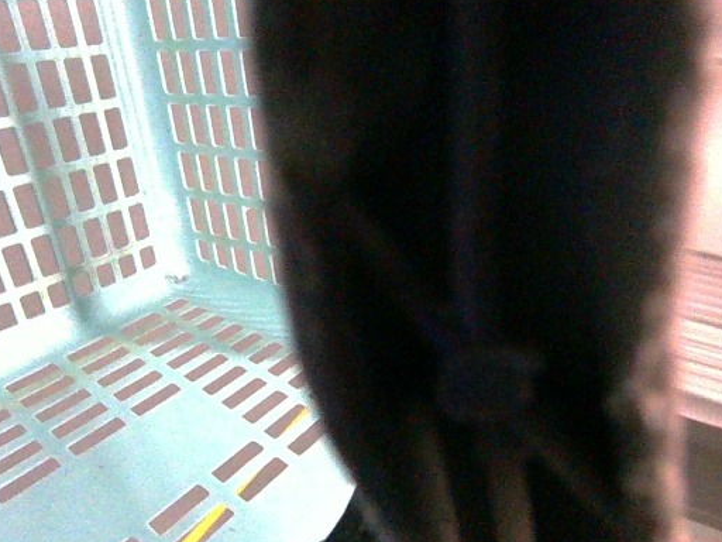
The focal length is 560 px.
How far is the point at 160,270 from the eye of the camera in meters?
0.353

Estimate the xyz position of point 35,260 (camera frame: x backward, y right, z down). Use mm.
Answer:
(-300, -168, -6)

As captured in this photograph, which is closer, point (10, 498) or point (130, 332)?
point (10, 498)

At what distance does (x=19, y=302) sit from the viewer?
0.298 meters

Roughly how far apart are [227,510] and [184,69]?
21.8 cm

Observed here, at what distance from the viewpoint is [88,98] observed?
300 millimetres

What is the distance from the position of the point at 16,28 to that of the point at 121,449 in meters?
0.200

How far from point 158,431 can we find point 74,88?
0.178m

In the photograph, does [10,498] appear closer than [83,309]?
Yes

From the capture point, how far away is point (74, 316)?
1.050 feet

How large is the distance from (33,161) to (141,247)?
7.6cm

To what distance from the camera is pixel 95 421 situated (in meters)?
0.267

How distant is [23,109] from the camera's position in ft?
0.916

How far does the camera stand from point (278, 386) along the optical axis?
0.276 meters

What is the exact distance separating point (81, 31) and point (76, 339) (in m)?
0.162

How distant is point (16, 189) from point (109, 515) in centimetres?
16.6

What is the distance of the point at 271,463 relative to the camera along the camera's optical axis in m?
0.239

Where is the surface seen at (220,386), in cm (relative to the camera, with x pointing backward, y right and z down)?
(-28.0, -6.8, 5.6)

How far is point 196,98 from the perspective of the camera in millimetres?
303

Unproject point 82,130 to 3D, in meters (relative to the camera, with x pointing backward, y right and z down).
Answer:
(-0.302, -0.146, -0.074)
